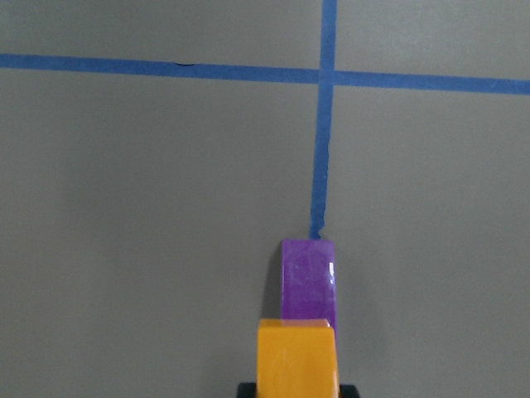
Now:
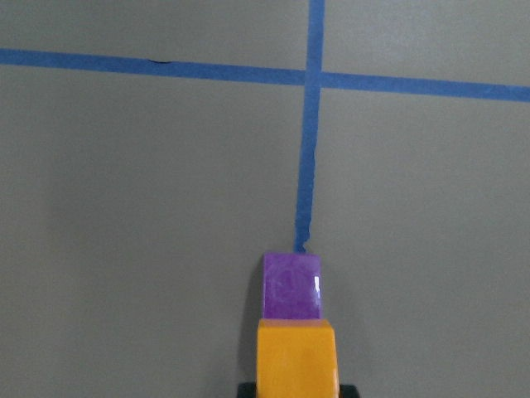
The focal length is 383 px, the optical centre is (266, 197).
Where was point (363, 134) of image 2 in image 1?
[374, 128]
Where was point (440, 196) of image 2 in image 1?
[448, 186]
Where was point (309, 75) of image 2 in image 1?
[322, 73]
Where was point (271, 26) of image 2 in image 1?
[286, 29]
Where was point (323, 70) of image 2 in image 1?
[336, 68]
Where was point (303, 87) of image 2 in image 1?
[317, 85]
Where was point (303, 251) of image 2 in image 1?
[318, 238]
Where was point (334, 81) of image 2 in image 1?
[346, 79]
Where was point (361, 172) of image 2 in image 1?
[372, 163]
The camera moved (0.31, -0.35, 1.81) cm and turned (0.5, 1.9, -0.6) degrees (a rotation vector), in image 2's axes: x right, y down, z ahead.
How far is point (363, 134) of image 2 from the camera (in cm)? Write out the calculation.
Same point in image 1: (374, 128)
Lens distortion: small
With the camera's turn undone = (374, 128) rotated by (-0.5, -1.9, 0.6) degrees = (361, 133)
Disparity in x = 361 − 363 = -2 px, too small to triangulate
Estimated depth ≈ 23.8 cm
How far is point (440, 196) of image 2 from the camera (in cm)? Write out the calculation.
Same point in image 1: (448, 186)
Lens distortion: small
With the camera's turn undone = (448, 186) rotated by (-0.5, -1.9, 0.6) degrees = (433, 191)
Disparity in x = 433 − 440 = -7 px, too small to triangulate
Estimated depth ≈ 23.6 cm
